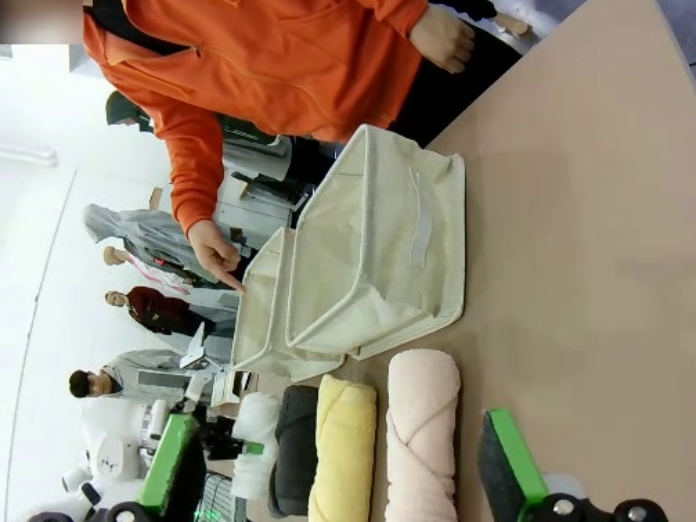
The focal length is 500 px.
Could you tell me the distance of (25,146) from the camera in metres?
4.228

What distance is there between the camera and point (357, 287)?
1.639 ft

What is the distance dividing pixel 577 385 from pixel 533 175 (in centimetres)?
21.6

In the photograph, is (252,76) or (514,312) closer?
(514,312)

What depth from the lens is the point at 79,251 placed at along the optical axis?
4.839 meters

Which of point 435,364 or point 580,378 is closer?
point 580,378

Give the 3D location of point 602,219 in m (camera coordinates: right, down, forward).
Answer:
(0.211, -0.037, 0.379)

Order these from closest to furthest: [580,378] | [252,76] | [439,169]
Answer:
[580,378] < [439,169] < [252,76]

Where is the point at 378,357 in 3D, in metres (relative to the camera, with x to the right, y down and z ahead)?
(0.043, 0.135, 0.692)

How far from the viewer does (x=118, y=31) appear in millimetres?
668

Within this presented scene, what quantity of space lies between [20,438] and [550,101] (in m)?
5.316

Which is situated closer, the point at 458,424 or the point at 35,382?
the point at 458,424

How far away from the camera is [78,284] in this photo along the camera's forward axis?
15.727 feet

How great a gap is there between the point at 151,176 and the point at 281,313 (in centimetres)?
450.0

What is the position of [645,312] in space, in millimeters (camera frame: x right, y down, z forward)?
(216, 34, 319)

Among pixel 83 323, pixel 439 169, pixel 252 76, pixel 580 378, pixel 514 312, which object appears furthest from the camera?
pixel 83 323

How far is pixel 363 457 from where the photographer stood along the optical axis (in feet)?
2.010

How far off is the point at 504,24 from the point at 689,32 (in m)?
0.840

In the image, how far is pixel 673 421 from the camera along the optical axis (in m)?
0.272

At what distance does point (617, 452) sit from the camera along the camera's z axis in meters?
0.307

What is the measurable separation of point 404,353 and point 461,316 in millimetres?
80

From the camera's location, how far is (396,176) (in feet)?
1.803

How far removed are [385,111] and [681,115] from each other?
0.596m
